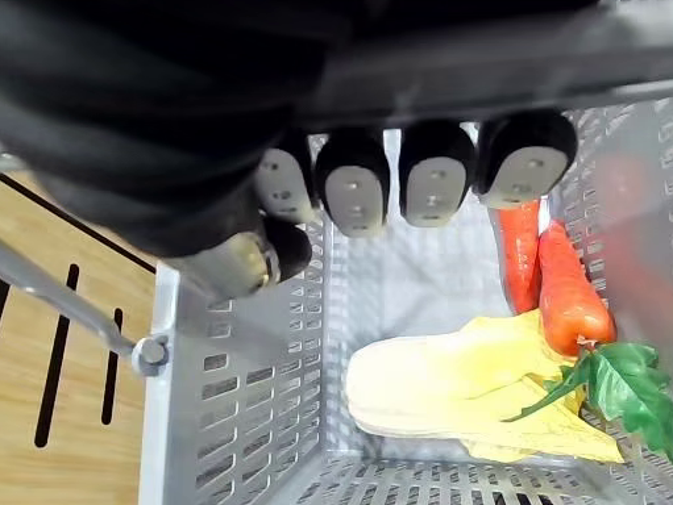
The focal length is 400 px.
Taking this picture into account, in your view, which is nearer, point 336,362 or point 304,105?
point 304,105

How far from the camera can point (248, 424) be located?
243mm

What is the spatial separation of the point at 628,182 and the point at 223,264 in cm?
22.1

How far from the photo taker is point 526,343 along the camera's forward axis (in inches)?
11.36

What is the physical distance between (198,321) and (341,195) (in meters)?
0.140

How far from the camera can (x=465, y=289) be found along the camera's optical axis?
1.130 ft

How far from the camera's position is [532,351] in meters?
0.285

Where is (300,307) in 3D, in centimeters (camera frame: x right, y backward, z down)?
(-2.8, -31.5, 4.3)

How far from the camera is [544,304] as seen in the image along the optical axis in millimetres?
267

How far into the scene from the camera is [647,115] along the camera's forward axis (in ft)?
0.603

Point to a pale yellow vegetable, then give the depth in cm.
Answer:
[468,385], 30.0 cm

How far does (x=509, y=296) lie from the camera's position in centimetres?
33.0

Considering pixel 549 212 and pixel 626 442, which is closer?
pixel 626 442

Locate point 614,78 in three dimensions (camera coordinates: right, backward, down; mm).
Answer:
(46, -64, -29)

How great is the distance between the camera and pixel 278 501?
253mm

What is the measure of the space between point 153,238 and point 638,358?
221 millimetres

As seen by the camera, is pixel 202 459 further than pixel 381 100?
Yes

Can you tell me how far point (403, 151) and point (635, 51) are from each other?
0.042 m
